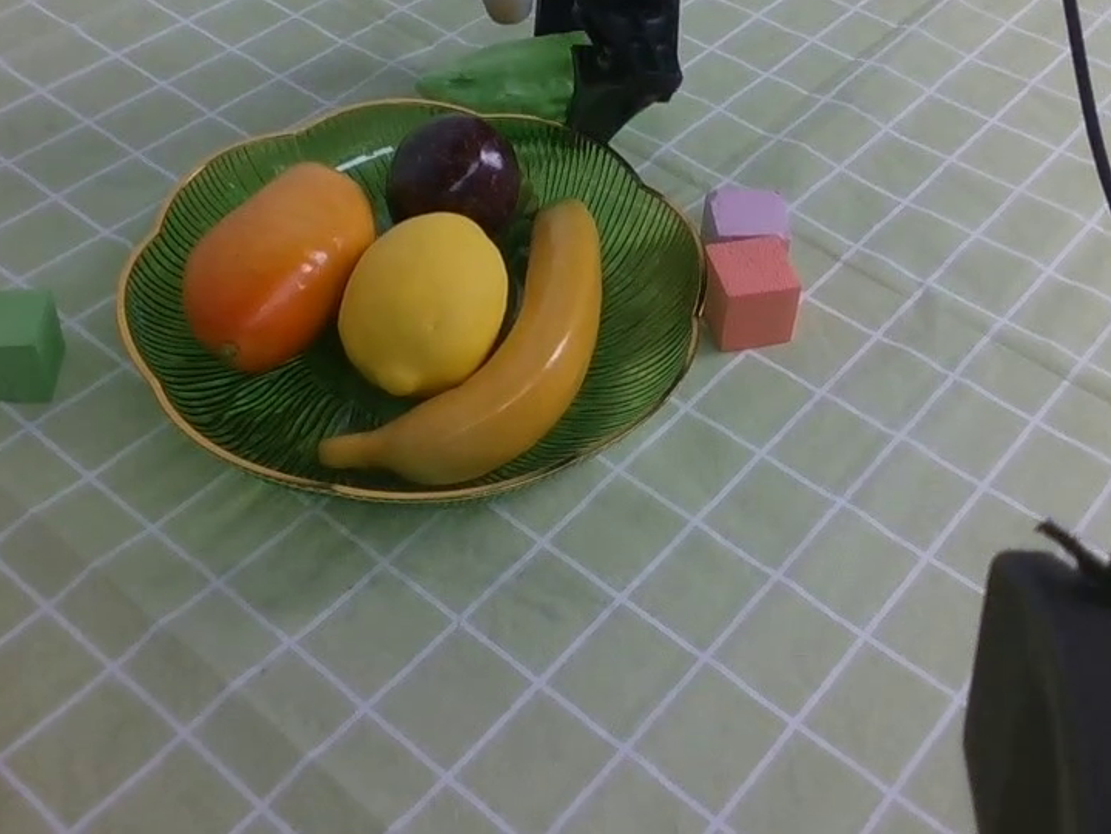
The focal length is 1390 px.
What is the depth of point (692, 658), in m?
0.487
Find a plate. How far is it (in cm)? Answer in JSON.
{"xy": [258, 419], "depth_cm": 55.0}
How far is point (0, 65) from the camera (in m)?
0.736
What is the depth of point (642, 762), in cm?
45.9
